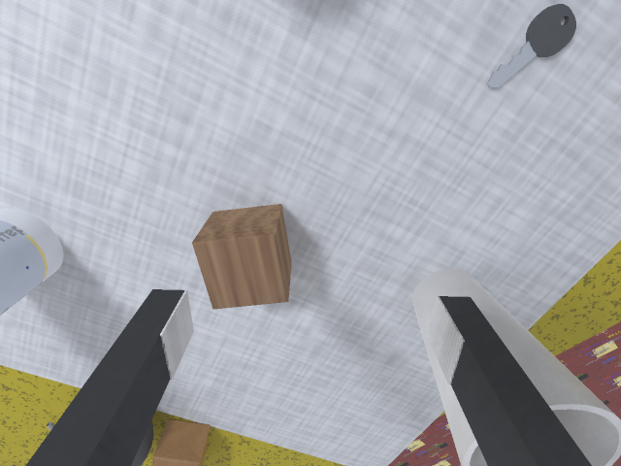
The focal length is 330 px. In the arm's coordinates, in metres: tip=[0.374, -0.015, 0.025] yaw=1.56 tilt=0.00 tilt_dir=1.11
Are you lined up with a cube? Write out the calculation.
Cube: pixel (245, 256)
Spot straight below the gripper: (310, 206)
Gap right in the picture ≈ -0.034 m
Gap up in the picture ≈ -0.012 m
Picture right, in the arm's axes = (cos(yaw), sin(yaw)) = (cos(1.56), sin(1.56)) = (0.011, 1.000)
Picture up, in the arm's axes = (-sin(yaw), cos(yaw)) = (-1.000, 0.011)
Move = gap right × picture right + gap up × picture up = -0.034 × (0.011, 1.000) + (-0.012) × (-1.000, 0.011) = (0.012, -0.034) m
Goal = tip + move = (0.374, -0.015) + (0.012, -0.034) = (0.386, -0.049) m
Length of the move = √(0.012² + (-0.034)²) = 0.036 m
Lined up (within 0.02 m)? 0.036 ≥ 0.02, so no
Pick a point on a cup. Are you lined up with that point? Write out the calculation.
Cup: pixel (536, 364)
Spot straight below the gripper: (310, 206)
Gap right in the picture ≈ 0.098 m
Gap up in the picture ≈ -0.035 m
Picture right, in the arm's axes = (cos(yaw), sin(yaw)) = (cos(1.56), sin(1.56)) = (0.011, 1.000)
Picture up, in the arm's axes = (-sin(yaw), cos(yaw)) = (-1.000, 0.011)
Move = gap right × picture right + gap up × picture up = 0.098 × (0.011, 1.000) + (-0.035) × (-1.000, 0.011) = (0.036, 0.098) m
Goal = tip + move = (0.374, -0.015) + (0.036, 0.098) = (0.410, 0.083) m
Length of the move = √(0.036² + 0.098²) = 0.104 m
Lined up (within 0.02 m)? 0.104 ≥ 0.02, so no
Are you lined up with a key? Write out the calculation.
Key: pixel (539, 41)
Spot straight below the gripper: (310, 206)
Gap right in the picture ≈ 0.110 m
Gap up in the picture ≈ 0.092 m
Picture right, in the arm's axes = (cos(yaw), sin(yaw)) = (cos(1.56), sin(1.56)) = (0.011, 1.000)
Picture up, in the arm's axes = (-sin(yaw), cos(yaw)) = (-1.000, 0.011)
Move = gap right × picture right + gap up × picture up = 0.110 × (0.011, 1.000) + 0.092 × (-1.000, 0.011) = (-0.091, 0.111) m
Goal = tip + move = (0.374, -0.015) + (-0.091, 0.111) = (0.283, 0.096) m
Length of the move = √((-0.091)² + 0.111²) = 0.144 m
Lined up (within 0.02 m)? 0.144 ≥ 0.02, so no
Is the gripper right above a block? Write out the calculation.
Block: pixel (181, 444)
Spot straight below the gripper: (310, 206)
Gap right in the picture ≈ -0.101 m
Gap up in the picture ≈ -0.210 m
Picture right, in the arm's axes = (cos(yaw), sin(yaw)) = (cos(1.56), sin(1.56)) = (0.011, 1.000)
Picture up, in the arm's axes = (-sin(yaw), cos(yaw)) = (-1.000, 0.011)
Move = gap right × picture right + gap up × picture up = -0.101 × (0.011, 1.000) + (-0.210) × (-1.000, 0.011) = (0.209, -0.103) m
Goal = tip + move = (0.374, -0.015) + (0.209, -0.103) = (0.583, -0.118) m
Length of the move = √(0.209² + (-0.103)²) = 0.233 m
Lined up (within 0.02 m)? 0.233 ≥ 0.02, so no
